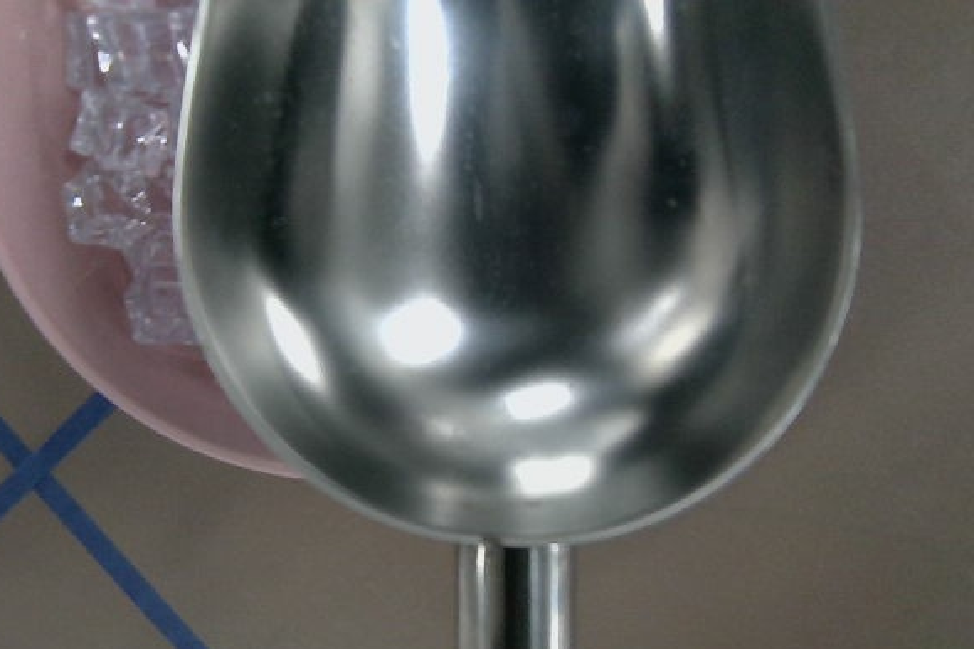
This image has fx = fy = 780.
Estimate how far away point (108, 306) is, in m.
0.226
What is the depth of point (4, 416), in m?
0.304
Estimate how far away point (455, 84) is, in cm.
11.9
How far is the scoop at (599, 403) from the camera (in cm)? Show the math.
True span ≈ 8.9 cm
Endpoints: (234, 403), (801, 403)
Span in pixels = 801 - 234 = 567 px
Distance from the camera = focal length * true span / span in pixels = 780 * 8.9 / 567 = 12.2 cm
